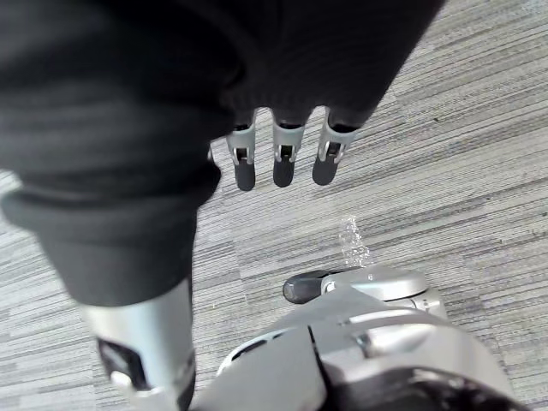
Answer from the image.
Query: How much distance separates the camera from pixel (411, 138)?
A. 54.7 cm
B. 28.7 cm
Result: A
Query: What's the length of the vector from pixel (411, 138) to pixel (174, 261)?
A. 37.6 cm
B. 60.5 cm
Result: B
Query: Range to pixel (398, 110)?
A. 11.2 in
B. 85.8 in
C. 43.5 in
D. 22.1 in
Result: D
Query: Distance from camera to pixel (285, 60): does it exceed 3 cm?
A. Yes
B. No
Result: A
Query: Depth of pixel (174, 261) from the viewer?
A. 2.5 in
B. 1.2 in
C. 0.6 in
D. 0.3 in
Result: A
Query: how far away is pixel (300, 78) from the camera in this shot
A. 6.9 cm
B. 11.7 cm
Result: A
